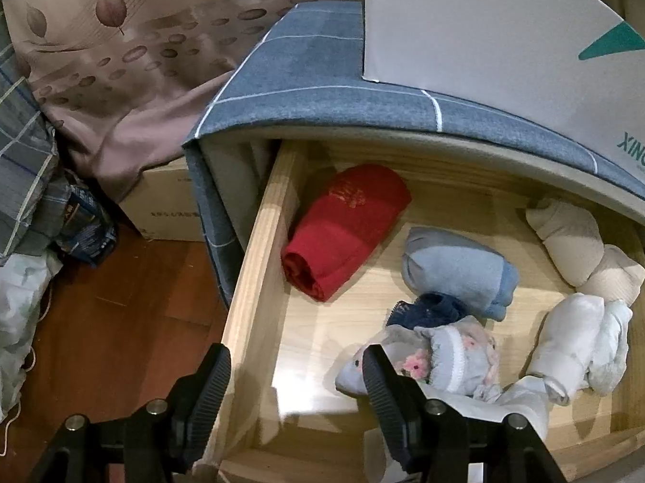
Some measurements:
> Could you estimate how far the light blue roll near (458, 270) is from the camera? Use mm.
198 mm
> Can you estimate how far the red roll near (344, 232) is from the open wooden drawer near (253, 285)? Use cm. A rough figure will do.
8 cm
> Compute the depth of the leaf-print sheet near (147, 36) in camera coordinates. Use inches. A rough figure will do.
14 in
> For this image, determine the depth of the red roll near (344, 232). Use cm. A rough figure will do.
21 cm
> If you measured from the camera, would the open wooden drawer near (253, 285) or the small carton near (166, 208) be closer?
The open wooden drawer
